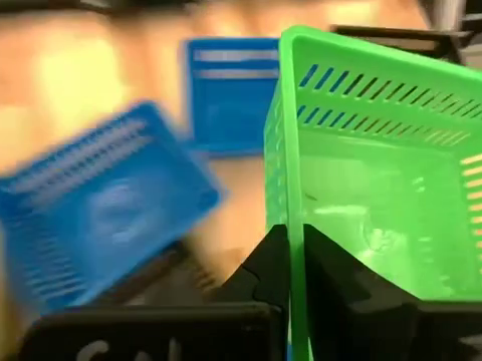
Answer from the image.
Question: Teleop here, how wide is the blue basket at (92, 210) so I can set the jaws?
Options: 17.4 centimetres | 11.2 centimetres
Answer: 11.2 centimetres

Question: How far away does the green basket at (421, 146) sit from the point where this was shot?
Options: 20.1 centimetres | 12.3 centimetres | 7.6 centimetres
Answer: 20.1 centimetres

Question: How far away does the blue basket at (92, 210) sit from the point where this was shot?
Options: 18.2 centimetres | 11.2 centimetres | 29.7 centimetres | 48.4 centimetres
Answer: 29.7 centimetres

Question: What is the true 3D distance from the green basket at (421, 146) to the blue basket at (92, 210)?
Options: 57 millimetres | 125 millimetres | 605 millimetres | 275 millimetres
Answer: 275 millimetres

